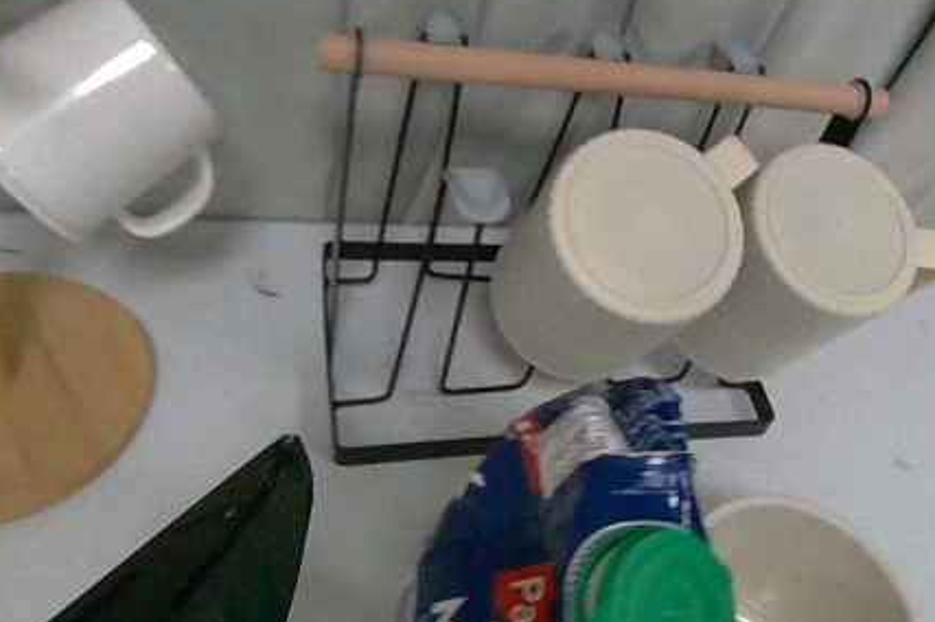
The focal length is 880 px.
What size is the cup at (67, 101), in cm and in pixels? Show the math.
Real span: about 9.0 cm
Edge pixels: (12, 31), (168, 231)
Span in pixels = sqrt((168 - 12)^2 + (231 - 31)^2) = 254 px
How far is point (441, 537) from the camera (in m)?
0.245
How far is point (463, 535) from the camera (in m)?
0.237
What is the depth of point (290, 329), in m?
0.432
